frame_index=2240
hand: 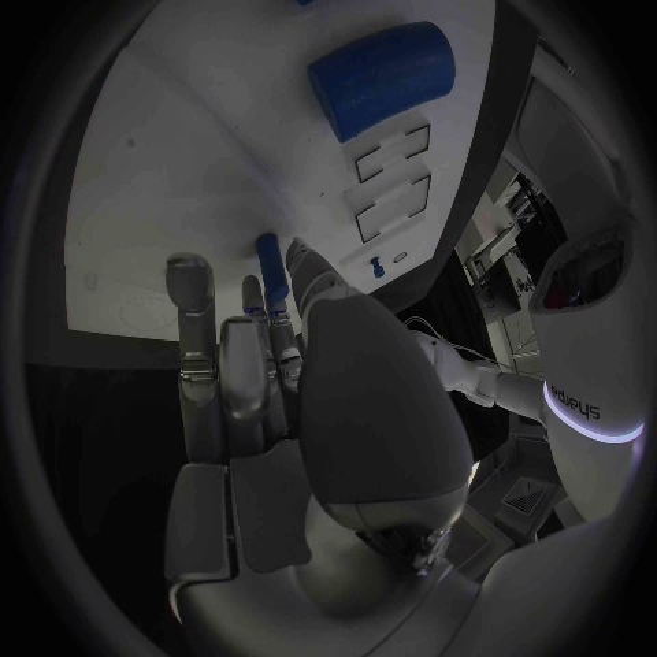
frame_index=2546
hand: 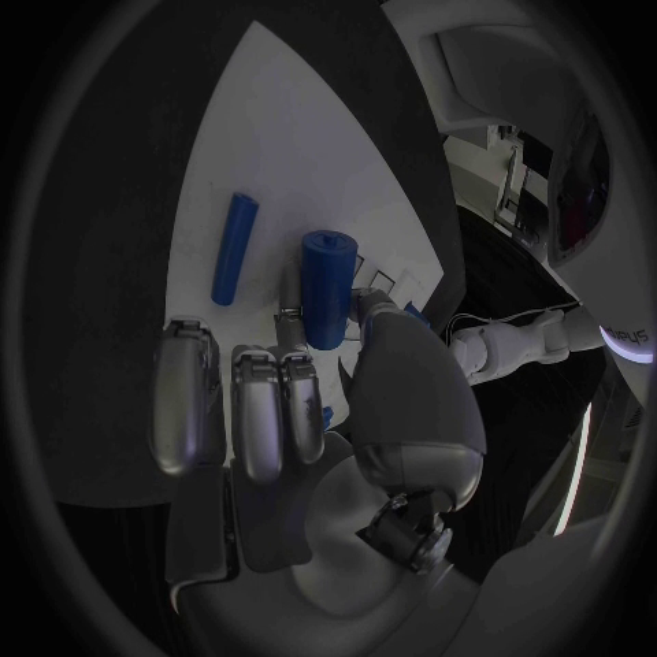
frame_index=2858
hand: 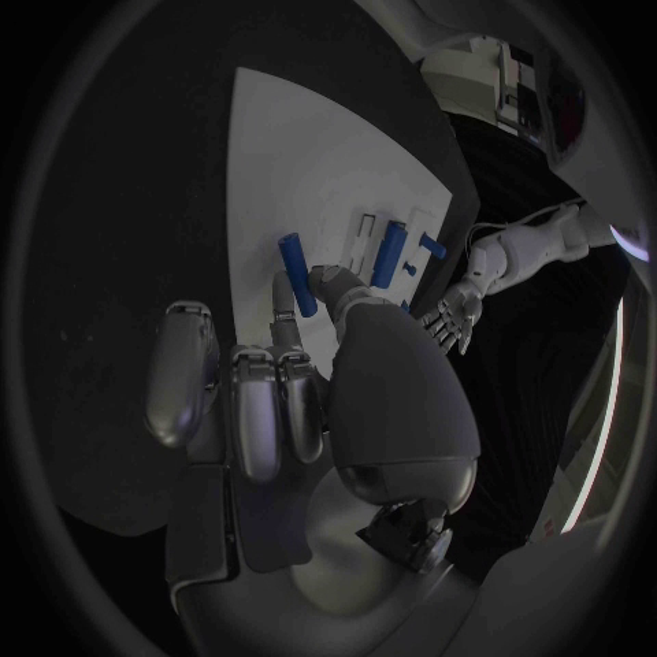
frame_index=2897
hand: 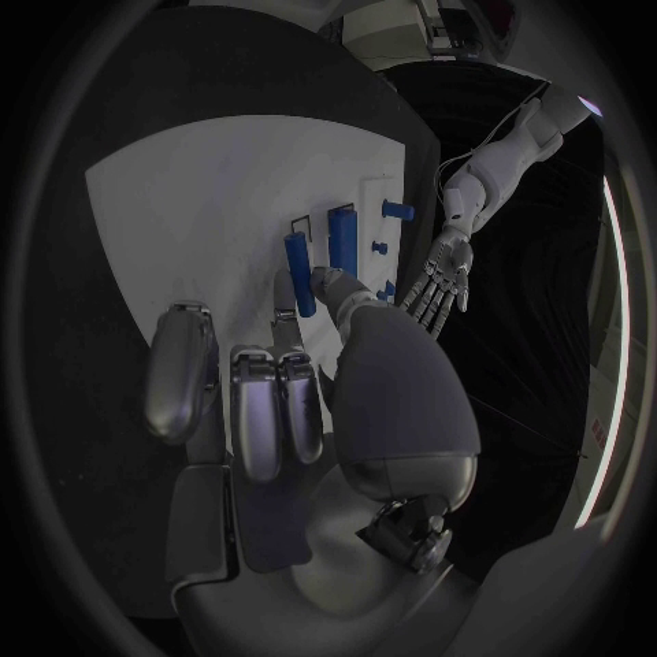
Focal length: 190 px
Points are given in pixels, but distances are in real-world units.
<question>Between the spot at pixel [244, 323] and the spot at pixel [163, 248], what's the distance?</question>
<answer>73 mm.</answer>
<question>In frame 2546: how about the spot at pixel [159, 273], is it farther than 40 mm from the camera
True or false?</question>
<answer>True.</answer>
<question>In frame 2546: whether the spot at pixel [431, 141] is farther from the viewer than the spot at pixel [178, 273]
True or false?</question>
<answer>True.</answer>
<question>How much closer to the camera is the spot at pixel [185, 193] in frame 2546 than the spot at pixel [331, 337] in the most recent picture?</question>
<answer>161 mm.</answer>
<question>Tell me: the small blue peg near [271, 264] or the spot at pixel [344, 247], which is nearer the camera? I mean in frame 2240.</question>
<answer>The small blue peg near [271, 264].</answer>
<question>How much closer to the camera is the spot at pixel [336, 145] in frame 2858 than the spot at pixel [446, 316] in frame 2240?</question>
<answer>1118 mm.</answer>
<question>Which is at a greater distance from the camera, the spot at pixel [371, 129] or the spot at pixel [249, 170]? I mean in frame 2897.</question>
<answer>The spot at pixel [371, 129].</answer>
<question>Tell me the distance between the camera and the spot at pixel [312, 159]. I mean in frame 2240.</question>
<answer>96 mm.</answer>
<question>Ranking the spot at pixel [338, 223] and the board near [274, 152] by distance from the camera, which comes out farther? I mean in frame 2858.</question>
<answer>The spot at pixel [338, 223].</answer>
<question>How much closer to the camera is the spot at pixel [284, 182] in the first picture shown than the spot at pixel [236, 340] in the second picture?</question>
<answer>32 mm.</answer>
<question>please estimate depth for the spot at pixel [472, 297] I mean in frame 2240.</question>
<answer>1211 mm.</answer>
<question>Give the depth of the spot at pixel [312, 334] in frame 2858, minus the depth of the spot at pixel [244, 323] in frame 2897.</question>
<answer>71 mm.</answer>
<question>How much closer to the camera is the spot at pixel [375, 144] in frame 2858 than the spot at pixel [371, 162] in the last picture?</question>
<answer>63 mm.</answer>
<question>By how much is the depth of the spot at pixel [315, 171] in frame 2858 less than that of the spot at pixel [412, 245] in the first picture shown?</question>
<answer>116 mm.</answer>
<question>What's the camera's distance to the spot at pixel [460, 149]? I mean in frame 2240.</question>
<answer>111 mm.</answer>
